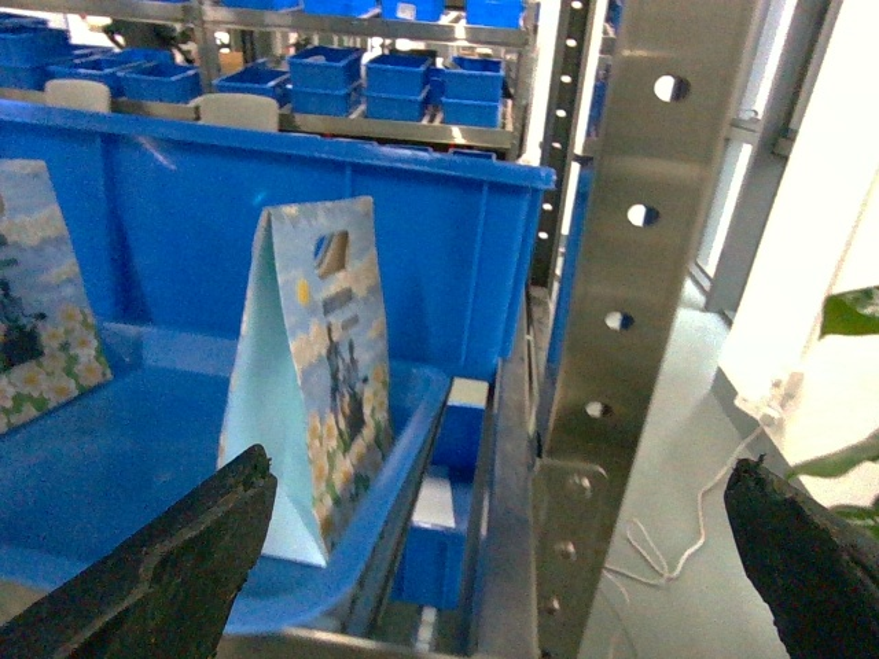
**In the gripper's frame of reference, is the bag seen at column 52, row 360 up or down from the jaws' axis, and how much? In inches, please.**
Shift 4.6 inches down.

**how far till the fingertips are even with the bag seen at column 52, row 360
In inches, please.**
The bag seen at column 52, row 360: 8.6 inches.

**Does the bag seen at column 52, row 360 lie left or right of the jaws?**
Pretty sure it's left.

